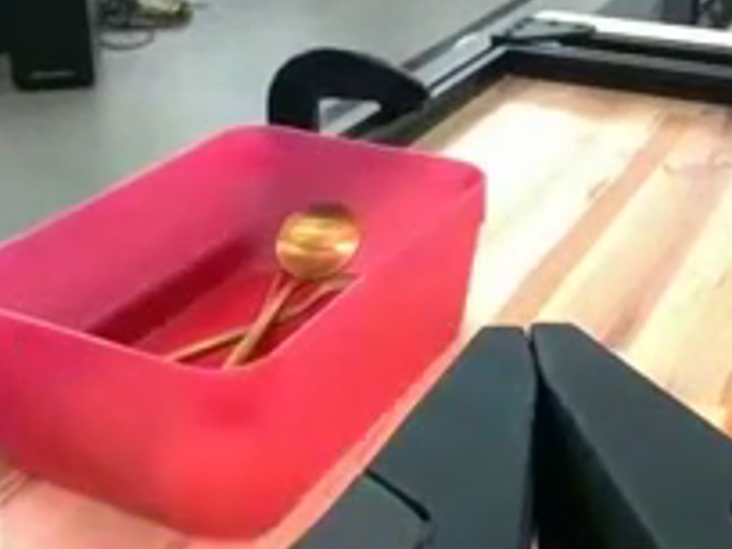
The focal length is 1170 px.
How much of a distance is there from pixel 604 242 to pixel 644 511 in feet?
1.658

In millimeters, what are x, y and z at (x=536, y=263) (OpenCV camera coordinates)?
(80, -6, 542)

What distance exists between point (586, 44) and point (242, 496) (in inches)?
21.77

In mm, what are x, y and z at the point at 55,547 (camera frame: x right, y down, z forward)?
(-95, 84, 373)

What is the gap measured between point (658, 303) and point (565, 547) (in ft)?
1.425

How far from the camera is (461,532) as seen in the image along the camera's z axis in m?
0.067

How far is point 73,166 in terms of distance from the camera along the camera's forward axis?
9.959ft

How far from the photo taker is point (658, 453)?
3.05 inches

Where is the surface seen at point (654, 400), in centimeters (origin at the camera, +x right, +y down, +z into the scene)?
(2.2, 0.9, 8.7)

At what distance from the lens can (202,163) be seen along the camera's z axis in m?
0.503

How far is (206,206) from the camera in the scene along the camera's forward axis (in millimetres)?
510

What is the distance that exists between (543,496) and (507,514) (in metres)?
0.020

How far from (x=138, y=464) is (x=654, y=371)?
0.205 metres

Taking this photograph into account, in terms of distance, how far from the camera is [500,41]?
819mm

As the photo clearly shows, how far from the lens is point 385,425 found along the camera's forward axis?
0.429 meters

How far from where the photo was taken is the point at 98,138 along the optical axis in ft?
10.498

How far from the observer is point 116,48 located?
400.1 centimetres
